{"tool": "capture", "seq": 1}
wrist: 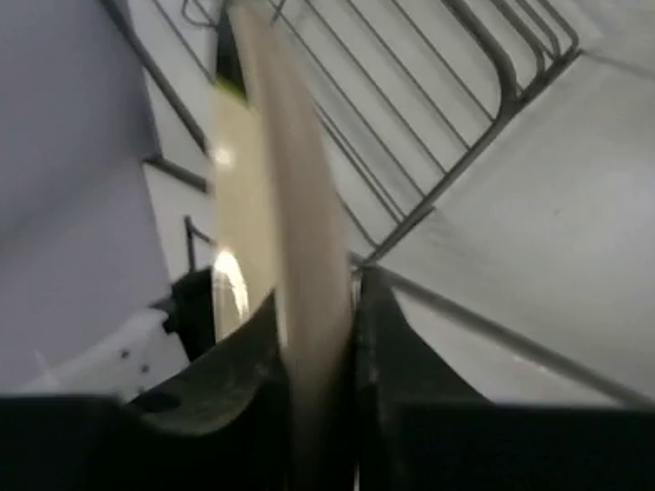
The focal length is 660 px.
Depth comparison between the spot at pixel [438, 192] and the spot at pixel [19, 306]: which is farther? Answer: The spot at pixel [19, 306]
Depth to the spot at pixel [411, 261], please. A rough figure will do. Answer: 533 mm
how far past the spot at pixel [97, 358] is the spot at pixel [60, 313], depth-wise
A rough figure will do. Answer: 314 mm
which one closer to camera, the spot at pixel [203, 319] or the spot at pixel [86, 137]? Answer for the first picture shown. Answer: The spot at pixel [203, 319]
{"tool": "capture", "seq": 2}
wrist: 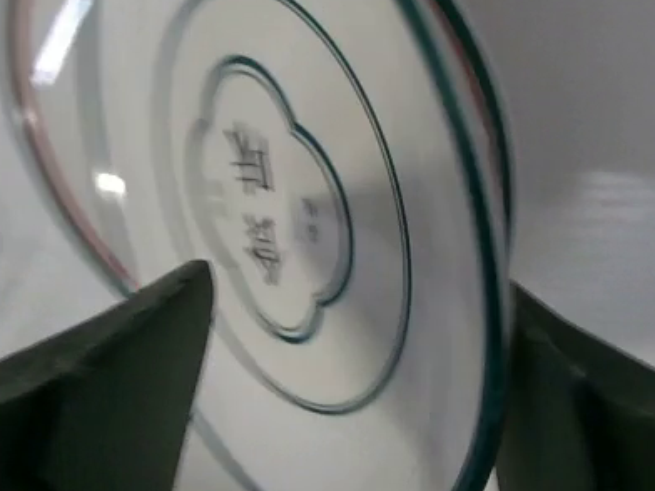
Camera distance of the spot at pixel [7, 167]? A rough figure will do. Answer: 281 mm
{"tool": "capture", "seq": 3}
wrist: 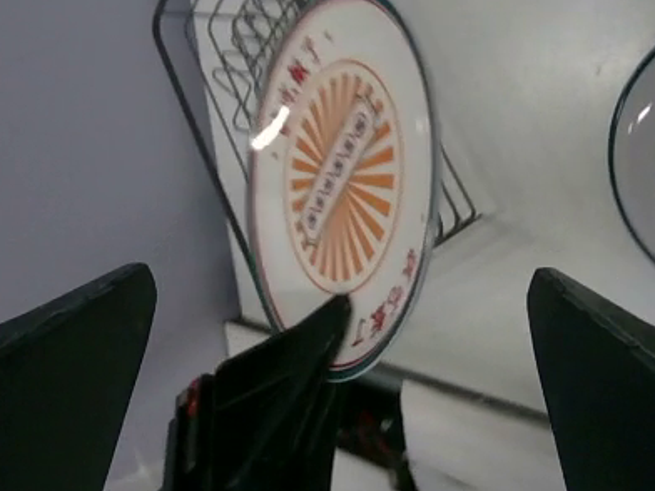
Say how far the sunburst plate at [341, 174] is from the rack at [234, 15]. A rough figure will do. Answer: 568 mm
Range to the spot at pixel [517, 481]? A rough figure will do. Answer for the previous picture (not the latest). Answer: 108 mm
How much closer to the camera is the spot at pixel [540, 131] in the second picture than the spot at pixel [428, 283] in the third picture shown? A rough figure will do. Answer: 470 mm
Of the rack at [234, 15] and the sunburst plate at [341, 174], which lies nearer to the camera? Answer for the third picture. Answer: The sunburst plate
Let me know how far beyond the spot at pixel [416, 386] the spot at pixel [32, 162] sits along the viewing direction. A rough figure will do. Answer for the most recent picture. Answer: 175 mm
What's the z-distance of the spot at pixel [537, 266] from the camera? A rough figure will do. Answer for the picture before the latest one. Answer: 180 mm
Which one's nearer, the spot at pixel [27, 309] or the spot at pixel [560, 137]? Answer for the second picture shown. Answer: The spot at pixel [560, 137]
